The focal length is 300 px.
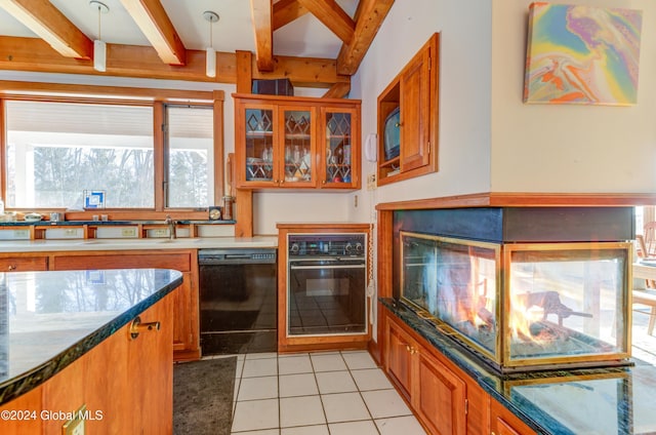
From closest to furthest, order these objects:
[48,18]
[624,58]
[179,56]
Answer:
[624,58] < [48,18] < [179,56]

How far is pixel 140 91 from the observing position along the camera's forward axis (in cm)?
298

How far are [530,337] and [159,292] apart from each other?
4.58 ft

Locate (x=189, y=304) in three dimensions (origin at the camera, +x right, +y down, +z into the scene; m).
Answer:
(-1.11, 0.69, 2.38)

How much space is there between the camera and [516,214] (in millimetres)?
1093

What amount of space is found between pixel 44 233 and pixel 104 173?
0.74 meters

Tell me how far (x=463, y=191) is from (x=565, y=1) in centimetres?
73

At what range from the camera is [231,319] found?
2459mm

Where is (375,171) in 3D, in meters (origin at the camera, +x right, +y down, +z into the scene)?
(0.38, -0.37, 2.40)

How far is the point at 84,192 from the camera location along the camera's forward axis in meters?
2.96

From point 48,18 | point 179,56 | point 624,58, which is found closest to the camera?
point 624,58

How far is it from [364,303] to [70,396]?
7.06ft

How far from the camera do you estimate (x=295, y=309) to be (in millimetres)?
2514

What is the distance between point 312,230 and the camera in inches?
98.0

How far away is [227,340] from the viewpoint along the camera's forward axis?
8.08 ft

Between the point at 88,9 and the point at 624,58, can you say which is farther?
the point at 88,9

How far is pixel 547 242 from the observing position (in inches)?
44.1

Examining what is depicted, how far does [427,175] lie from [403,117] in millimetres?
471

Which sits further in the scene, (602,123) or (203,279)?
(203,279)

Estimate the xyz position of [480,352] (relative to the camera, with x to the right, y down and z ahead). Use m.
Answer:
(0.62, 0.55, 1.22)

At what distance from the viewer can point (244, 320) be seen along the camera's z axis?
2477mm

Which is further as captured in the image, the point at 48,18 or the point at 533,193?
the point at 48,18

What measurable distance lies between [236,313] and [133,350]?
1597 millimetres
